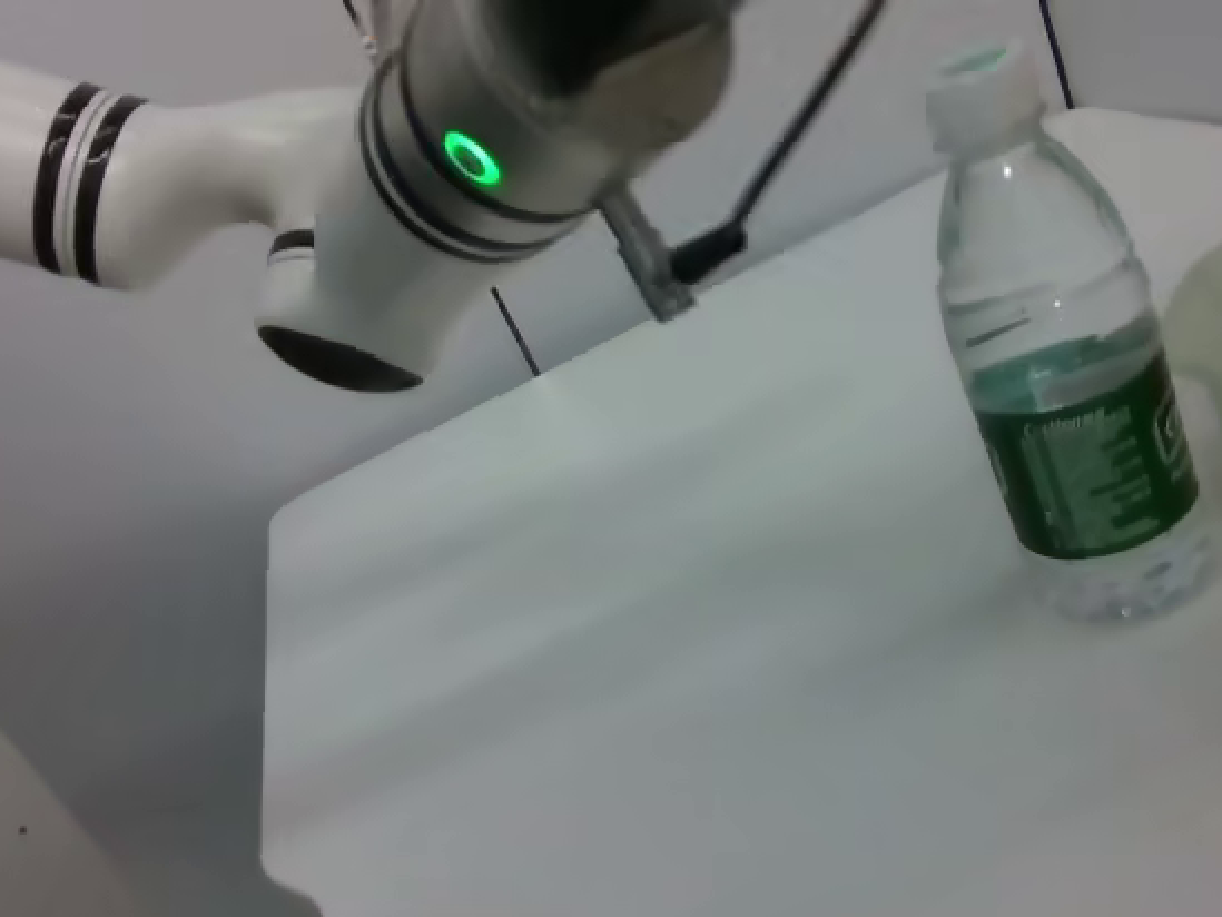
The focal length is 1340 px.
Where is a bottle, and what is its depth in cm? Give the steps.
Pixel: (1047, 301)
Endpoints: (980, 52), (1127, 616)
Size in pixels = √((1127 - 980)² + (616 - 52)²) = 583 px
True size ≈ 17.9 cm
Depth = focal length · true size / size in pixels = 1340 · 17.9 / 583 = 41.1 cm
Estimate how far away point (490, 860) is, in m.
0.458
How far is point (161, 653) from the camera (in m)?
0.880
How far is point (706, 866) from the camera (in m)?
0.413
